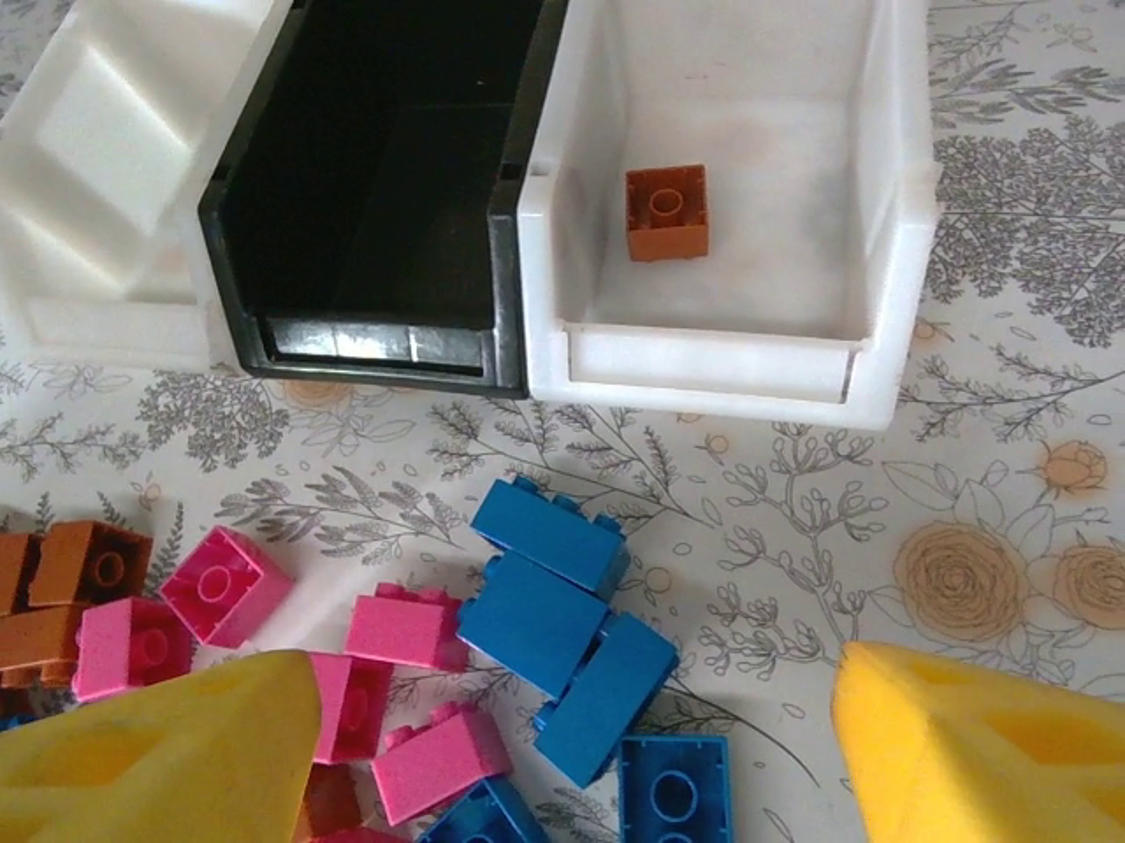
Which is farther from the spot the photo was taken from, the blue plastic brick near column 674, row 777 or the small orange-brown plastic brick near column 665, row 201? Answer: The small orange-brown plastic brick.
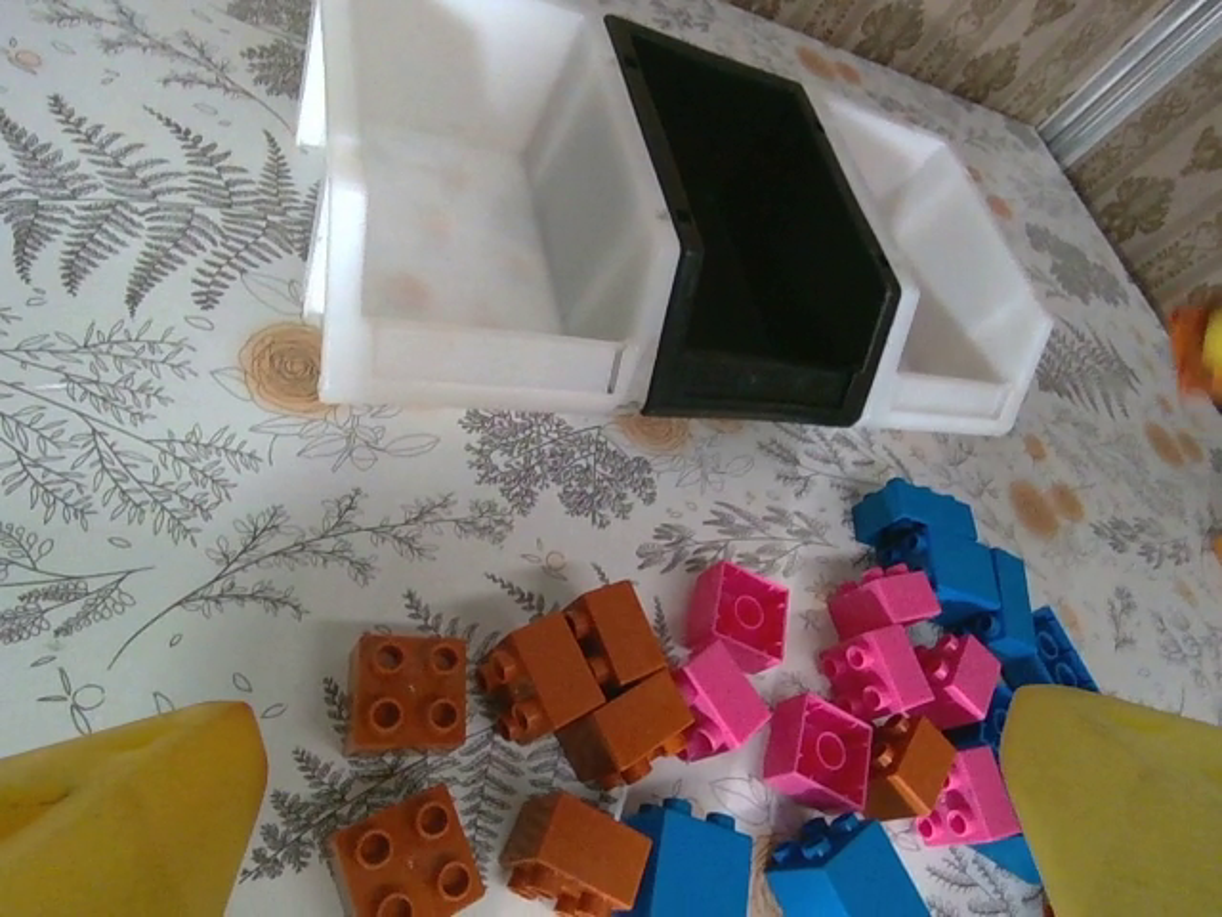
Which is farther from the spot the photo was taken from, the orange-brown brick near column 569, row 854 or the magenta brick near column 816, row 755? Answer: The magenta brick.
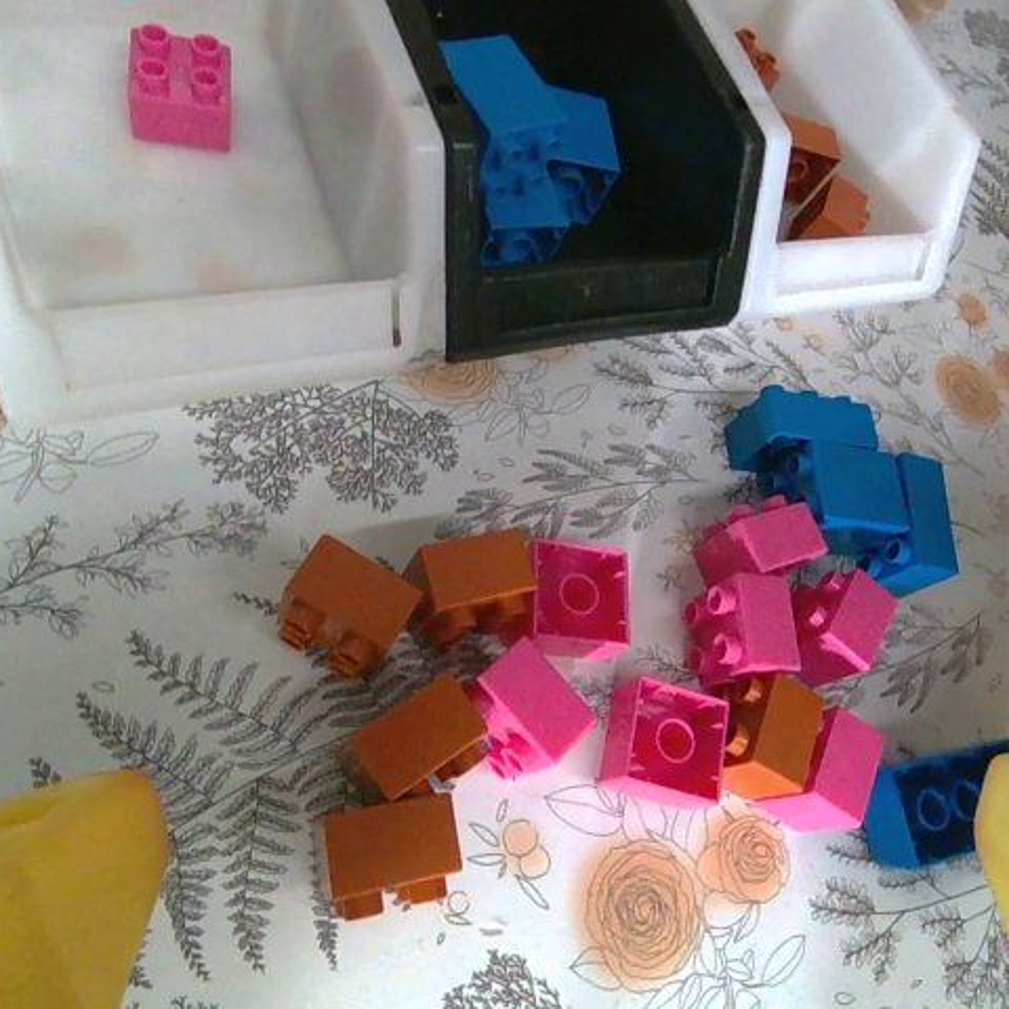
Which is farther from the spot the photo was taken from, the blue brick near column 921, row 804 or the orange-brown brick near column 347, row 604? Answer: The blue brick.
